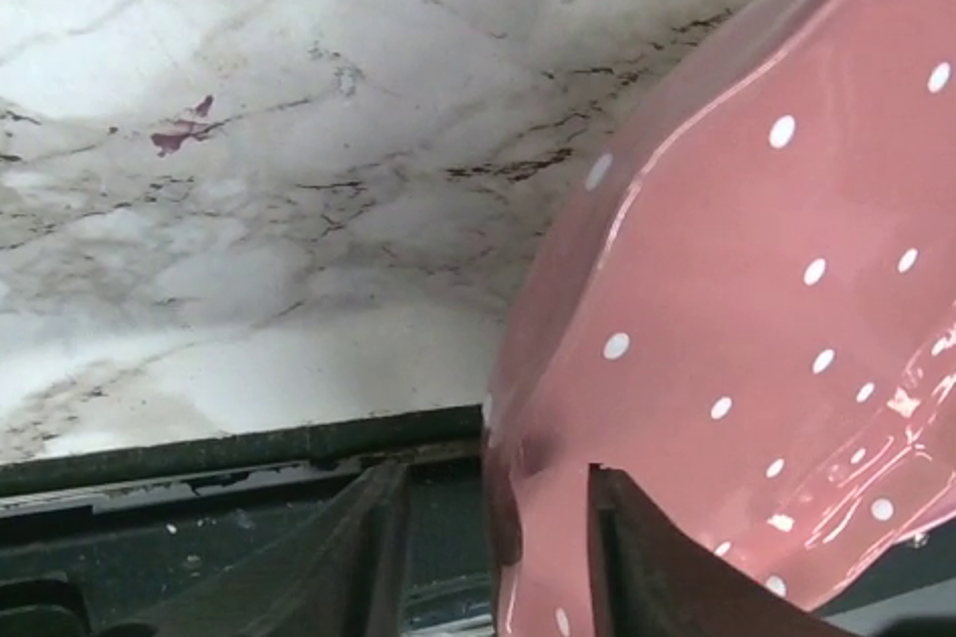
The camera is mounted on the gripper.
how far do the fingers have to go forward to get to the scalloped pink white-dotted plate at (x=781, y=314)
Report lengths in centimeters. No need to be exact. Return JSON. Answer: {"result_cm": 6}
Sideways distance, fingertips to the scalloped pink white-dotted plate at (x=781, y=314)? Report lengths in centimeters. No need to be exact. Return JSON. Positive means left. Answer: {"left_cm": -7}
